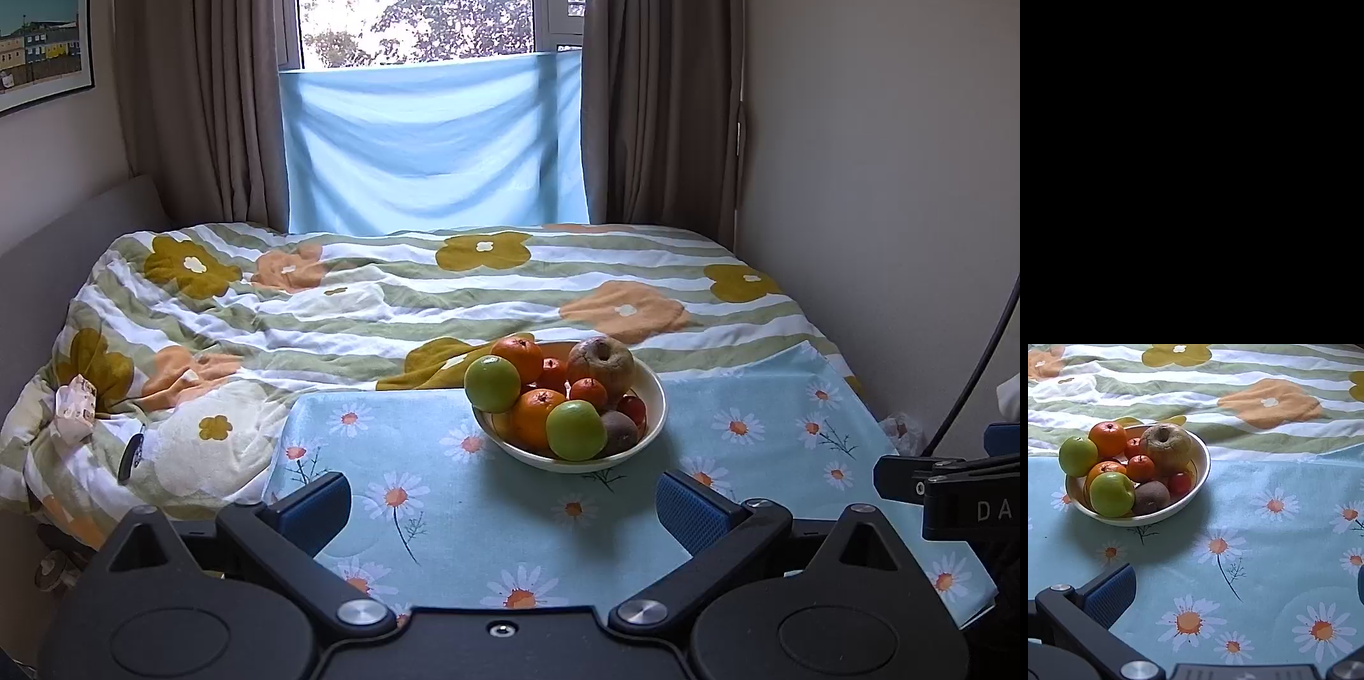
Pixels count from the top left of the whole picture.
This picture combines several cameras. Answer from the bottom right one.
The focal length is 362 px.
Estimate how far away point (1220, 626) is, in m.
0.340
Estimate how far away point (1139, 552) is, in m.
0.405
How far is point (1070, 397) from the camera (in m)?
1.052
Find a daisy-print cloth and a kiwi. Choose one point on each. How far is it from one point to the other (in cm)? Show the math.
Daisy-print cloth: pixel (1274, 537), depth ~ 42.7 cm
Kiwi: pixel (1152, 497), depth ~ 40.9 cm
Gap across the image ~ 15.1 cm
Depth gap = 42.7 - 40.9 = 1.8 cm
Total distance = sqrt(gap across the image**2 + depth gap**2) = sqrt(15.1**2 + 1.8**2) = 15.2 cm
